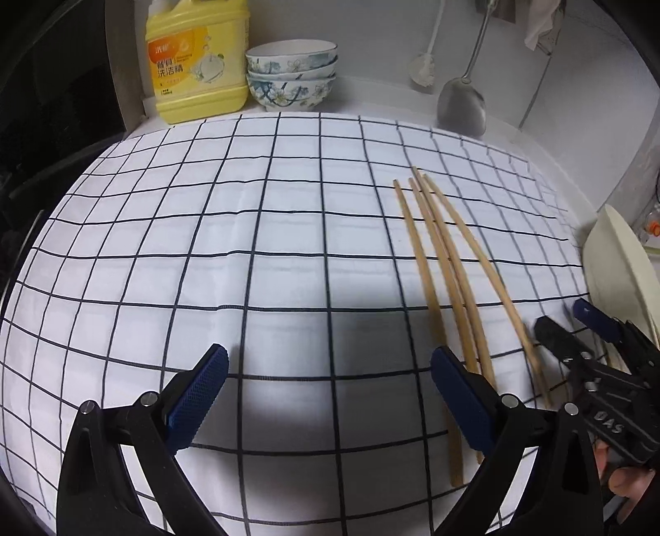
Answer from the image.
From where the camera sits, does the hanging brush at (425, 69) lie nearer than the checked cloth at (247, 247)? No.
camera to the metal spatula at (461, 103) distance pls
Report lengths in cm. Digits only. 26.7
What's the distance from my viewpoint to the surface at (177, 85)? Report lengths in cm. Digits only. 21.0
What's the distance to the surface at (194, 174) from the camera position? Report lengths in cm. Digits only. 19.5
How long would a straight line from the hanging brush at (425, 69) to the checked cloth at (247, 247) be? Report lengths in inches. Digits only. 15.3
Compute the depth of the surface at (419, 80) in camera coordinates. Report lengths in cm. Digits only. 29.9
